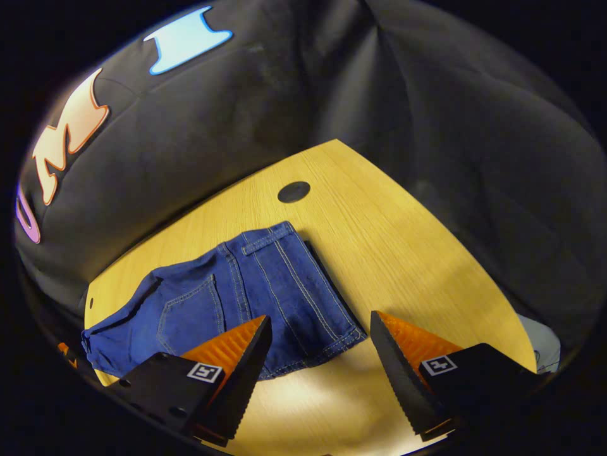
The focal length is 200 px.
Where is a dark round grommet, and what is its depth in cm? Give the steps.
Pixel: (293, 191)
Edge pixels: (279, 199), (309, 184)
Apparent size = √((309 - 279)² + (199 - 184)²) = 34 px
True size ≈ 5.6 cm
Distance = focal length × true size / apparent size = 200 × 5.6 / 34 = 32.9 cm
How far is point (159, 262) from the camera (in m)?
0.322
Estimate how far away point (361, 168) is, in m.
0.315
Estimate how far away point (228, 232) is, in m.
0.306
